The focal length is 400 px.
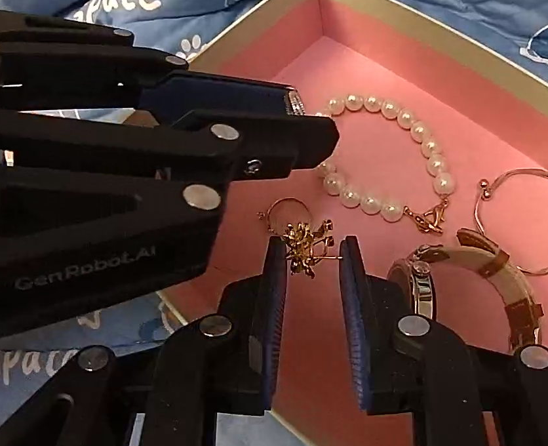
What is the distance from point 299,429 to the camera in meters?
0.105

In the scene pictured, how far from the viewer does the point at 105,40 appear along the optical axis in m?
0.119

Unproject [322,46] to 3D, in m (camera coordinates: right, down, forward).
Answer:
(0.026, -0.097, 0.207)

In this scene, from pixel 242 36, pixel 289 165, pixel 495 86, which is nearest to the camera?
pixel 289 165

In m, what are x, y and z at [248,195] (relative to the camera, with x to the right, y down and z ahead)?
(-0.012, -0.012, 0.186)

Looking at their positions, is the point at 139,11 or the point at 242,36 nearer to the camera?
the point at 242,36

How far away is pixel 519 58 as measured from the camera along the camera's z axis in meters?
0.178

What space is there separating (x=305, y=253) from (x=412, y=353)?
9.4 centimetres

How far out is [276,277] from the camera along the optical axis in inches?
4.14

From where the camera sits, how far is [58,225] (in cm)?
6.3

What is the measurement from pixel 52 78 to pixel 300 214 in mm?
115

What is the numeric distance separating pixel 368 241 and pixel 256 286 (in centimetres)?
7.9

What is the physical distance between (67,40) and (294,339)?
13.9cm

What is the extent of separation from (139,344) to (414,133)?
160mm

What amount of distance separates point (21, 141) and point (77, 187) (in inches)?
0.69

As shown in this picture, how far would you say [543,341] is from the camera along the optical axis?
5.33 inches

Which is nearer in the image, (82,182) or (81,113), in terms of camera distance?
(82,182)

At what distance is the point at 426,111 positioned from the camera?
0.592 ft

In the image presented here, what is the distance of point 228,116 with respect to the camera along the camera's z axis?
104mm

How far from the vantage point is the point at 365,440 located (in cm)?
14.0

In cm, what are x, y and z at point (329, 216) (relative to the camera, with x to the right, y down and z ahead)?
(2.4, -0.3, 17.5)

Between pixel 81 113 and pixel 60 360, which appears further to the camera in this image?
pixel 81 113

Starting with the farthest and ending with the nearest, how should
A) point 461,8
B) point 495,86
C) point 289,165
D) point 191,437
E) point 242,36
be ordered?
point 461,8
point 242,36
point 495,86
point 289,165
point 191,437
